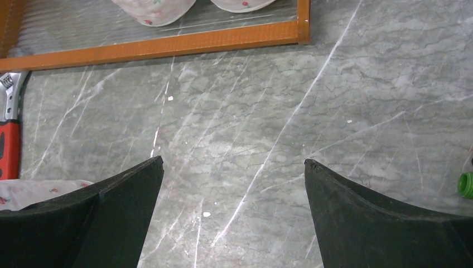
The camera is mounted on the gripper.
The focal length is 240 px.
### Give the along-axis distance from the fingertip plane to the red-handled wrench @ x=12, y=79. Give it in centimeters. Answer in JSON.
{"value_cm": 22.5}

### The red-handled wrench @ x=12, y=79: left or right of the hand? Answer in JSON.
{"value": "left"}

